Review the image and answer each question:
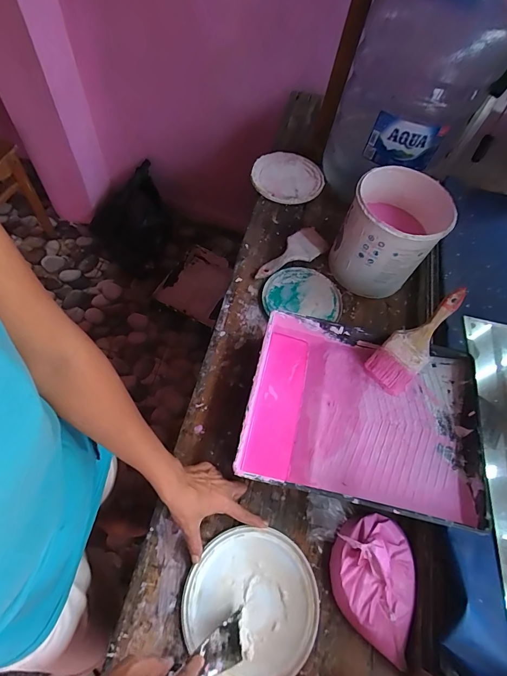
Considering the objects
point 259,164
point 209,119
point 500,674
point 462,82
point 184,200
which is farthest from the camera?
point 184,200

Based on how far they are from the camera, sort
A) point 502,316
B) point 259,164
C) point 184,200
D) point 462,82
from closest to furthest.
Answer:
1. point 462,82
2. point 502,316
3. point 259,164
4. point 184,200

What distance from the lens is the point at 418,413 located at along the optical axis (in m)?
0.574

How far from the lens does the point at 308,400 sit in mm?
594

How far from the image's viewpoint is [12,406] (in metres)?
0.196

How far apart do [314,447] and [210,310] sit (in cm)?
106.4

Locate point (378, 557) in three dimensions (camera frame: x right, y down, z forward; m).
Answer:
(0.169, 0.298, 0.477)

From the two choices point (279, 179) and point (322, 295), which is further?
point (279, 179)

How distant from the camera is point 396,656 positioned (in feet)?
1.495

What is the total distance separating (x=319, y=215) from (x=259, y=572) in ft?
2.376

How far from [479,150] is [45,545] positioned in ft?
2.717

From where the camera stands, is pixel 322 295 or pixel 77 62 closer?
pixel 322 295

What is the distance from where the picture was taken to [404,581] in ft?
1.586

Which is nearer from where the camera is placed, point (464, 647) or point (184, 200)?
point (464, 647)

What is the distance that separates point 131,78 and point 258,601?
1.550 meters

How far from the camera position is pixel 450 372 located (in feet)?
1.993

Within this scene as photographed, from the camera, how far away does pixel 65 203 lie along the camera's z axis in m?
1.551

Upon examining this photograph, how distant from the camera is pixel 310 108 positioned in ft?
3.526

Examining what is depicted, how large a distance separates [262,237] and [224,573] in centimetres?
63.8

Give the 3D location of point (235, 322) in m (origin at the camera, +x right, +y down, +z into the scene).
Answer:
(-0.035, -0.030, 0.684)

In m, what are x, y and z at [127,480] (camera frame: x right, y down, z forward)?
(-0.412, 0.465, 1.152)

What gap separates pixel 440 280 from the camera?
752 mm

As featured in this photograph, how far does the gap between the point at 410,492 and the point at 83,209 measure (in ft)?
5.319
